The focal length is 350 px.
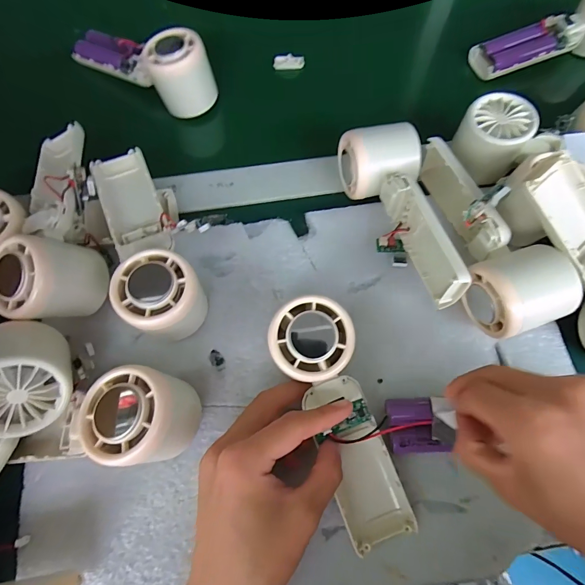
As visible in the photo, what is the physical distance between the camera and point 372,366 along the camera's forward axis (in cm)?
27.4

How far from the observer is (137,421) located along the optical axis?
20.0cm

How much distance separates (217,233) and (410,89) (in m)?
0.594

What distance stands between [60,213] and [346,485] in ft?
0.924

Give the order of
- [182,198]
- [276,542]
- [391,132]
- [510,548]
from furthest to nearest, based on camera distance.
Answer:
[182,198] > [391,132] > [510,548] > [276,542]

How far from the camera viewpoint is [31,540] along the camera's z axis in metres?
0.237

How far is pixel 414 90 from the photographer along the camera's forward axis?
2.269ft

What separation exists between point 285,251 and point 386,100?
550 millimetres

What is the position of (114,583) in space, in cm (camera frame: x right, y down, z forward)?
(-11.5, 18.7, 22.7)

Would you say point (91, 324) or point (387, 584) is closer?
point (387, 584)

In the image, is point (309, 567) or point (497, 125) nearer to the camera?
point (309, 567)

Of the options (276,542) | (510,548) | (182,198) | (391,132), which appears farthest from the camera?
(182,198)

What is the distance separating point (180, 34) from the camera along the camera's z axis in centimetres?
32.5

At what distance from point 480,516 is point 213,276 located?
0.845 feet

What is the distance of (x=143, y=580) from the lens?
9.01 inches

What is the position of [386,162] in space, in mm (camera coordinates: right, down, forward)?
(76, -104, 283)

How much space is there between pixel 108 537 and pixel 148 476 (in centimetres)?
4.3

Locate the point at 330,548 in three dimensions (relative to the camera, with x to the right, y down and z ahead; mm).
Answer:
(25, 169, 234)

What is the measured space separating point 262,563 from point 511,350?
8.94 inches

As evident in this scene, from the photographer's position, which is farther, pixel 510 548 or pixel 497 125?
pixel 497 125

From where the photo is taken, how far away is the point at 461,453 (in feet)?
0.672

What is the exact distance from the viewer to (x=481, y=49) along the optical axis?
0.372 meters

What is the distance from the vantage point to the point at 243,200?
33.5cm
